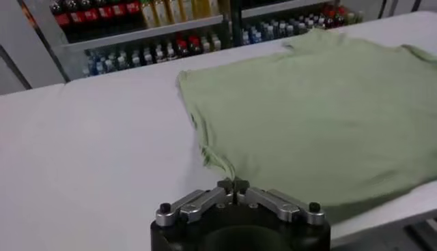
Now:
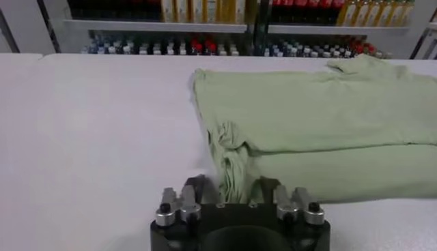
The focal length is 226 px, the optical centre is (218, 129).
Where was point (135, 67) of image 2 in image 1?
[135, 79]
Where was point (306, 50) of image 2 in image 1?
[281, 25]
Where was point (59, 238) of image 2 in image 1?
[119, 187]
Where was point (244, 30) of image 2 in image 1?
[221, 20]
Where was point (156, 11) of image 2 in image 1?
[139, 20]
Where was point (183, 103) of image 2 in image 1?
[174, 100]
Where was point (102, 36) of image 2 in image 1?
[97, 51]
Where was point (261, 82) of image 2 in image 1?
[230, 72]
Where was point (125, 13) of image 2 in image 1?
[113, 28]
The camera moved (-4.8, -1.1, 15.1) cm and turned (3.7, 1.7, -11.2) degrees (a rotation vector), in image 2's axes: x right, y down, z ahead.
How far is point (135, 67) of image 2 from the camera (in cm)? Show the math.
In image 1: (135, 79)
Lens distortion: small
Without the rotation = (135, 79) rotated by (-3.7, -1.7, 11.2) degrees = (138, 78)
Shift in y = 78 − 67 = 11 px
Pixels from centre = 78 − 129 = -51 px
Depth = (focal length × move down − pixels from centre × move ahead) / shift = (226 × (-1.1) − (-51) × 15.1) / 11 = (-248.6 − (-770.1)) / 11 = 521.5 / 11 = 47.4 cm
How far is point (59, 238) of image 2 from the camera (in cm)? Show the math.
In image 1: (119, 187)
Lens distortion: small
Without the rotation = (119, 187) rotated by (-3.7, -1.7, 11.2) degrees = (98, 182)
Shift in y = 182 − 238 = -56 px
Pixels from centre = 182 − 129 = 53 px
Depth = (focal length × move down − pixels from centre × move ahead) / shift = (226 × (-1.1) − 53 × 15.1) / (-56) = (-248.6 − 800.3) / (-56) = -1048.9 / (-56) = 18.7 cm
